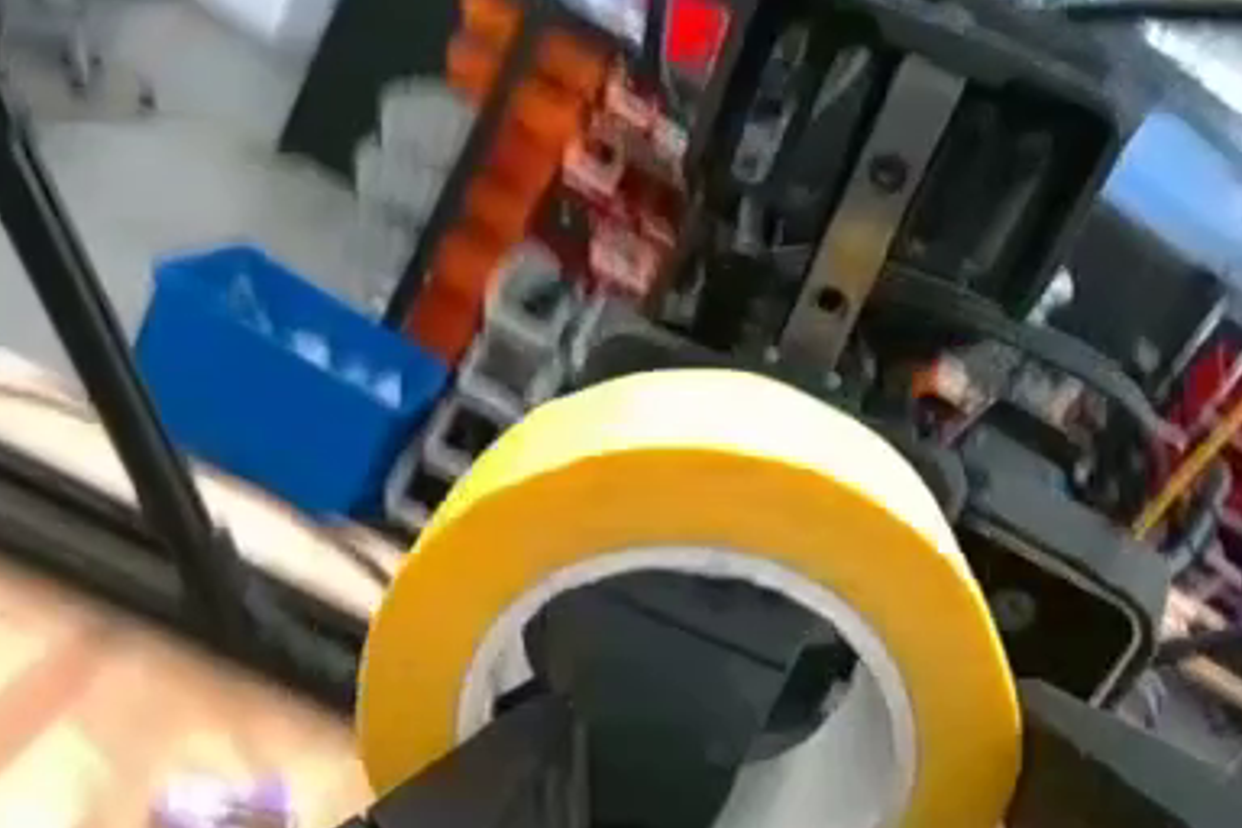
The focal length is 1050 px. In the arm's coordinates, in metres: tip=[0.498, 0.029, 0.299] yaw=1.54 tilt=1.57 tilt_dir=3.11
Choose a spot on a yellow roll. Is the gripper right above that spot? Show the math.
Yellow roll: at (690, 470)
Where the gripper would land: (758, 764)
Error right in the picture ~ -0.025 m
Error up in the picture ~ -0.014 m (measured parallel to the ground, though from here the point appears above the landing spot)
Picture right, in the arm's axes = (cos(yaw), sin(yaw)) = (cos(1.54), sin(1.54)) = (0.031, 1.000)
Picture up, in the arm's axes = (-sin(yaw), cos(yaw)) = (-1.000, 0.031)
Move = error right * picture right + error up * picture up = -0.025 * (0.031, 1.000) + (-0.014) * (-1.000, 0.031) = (0.013, -0.025) m
Goal = tip + move = (0.498, 0.029) + (0.013, -0.025) = (0.511, 0.004) m
Distance to move = sqrt(0.013**2 + (-0.025)**2) = 0.028 m
Lined up (within 0.02 m)? 0.028 >= 0.02, so no
